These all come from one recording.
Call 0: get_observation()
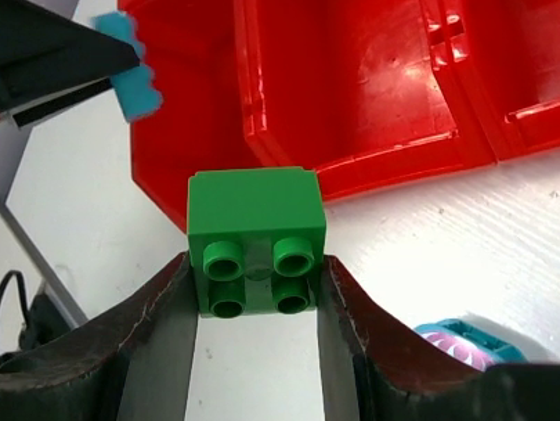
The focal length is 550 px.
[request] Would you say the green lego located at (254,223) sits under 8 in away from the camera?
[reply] Yes.
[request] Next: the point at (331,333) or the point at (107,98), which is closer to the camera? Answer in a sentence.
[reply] The point at (331,333) is the nearer one.
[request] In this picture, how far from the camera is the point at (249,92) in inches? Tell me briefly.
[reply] 13 in from the camera.
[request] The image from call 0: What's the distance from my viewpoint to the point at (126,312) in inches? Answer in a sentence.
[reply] The depth is 4 in.
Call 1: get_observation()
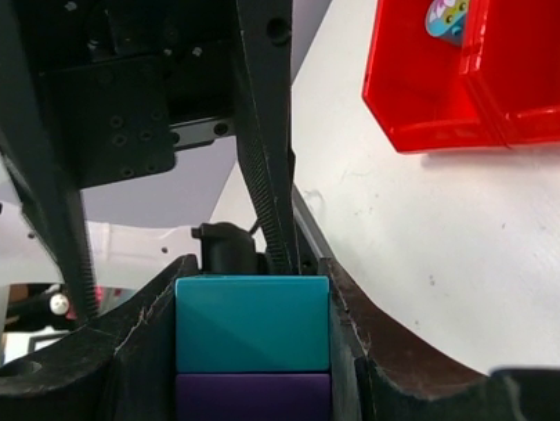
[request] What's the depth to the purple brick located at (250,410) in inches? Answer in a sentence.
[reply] It's roughly 4 in from the lens.
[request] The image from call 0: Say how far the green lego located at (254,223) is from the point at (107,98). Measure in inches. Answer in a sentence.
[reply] I'd say 19 in.
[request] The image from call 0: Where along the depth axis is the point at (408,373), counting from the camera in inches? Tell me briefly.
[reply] Close to 3 in.
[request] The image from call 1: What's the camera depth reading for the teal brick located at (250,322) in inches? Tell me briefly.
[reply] 5 in, roughly.
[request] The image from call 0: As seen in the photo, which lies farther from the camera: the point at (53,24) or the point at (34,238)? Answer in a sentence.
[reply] The point at (34,238) is the more distant one.
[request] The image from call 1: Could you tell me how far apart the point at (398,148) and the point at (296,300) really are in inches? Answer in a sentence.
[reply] That's roughly 15 in.
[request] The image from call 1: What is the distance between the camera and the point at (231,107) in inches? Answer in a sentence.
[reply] I'd say 8 in.
